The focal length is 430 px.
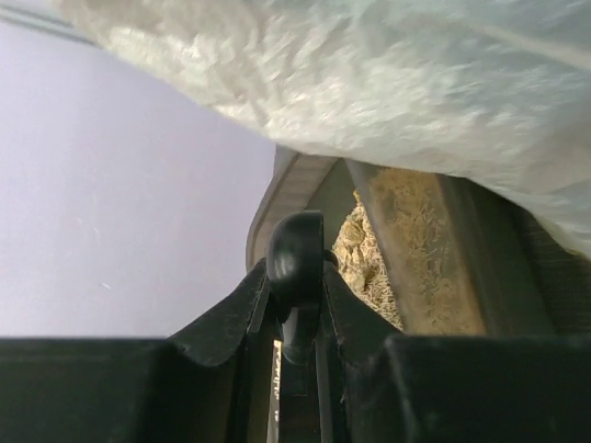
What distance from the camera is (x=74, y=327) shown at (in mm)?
703

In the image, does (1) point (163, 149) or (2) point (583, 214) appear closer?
(2) point (583, 214)

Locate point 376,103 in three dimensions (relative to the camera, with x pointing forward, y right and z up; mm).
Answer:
(148, 28, 41)

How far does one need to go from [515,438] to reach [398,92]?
0.13 m

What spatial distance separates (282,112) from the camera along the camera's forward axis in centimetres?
17.2

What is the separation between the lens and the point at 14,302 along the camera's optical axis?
67.8 cm

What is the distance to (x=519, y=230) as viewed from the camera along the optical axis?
0.817ft

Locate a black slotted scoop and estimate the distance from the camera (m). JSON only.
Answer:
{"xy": [295, 250], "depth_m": 0.112}

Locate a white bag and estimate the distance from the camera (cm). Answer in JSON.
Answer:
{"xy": [396, 48], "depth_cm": 13.4}

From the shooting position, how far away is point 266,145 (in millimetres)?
870

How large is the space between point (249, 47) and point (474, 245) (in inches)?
5.60

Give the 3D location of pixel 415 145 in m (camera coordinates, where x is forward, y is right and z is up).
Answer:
(0.149, 0.042, 0.027)

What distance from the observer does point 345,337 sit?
81 mm

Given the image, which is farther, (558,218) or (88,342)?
(558,218)

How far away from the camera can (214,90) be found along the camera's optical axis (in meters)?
0.17

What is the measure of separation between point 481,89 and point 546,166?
0.115ft

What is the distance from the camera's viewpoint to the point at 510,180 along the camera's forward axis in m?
0.15

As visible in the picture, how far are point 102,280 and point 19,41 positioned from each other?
1.414 ft

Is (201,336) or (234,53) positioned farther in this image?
(234,53)
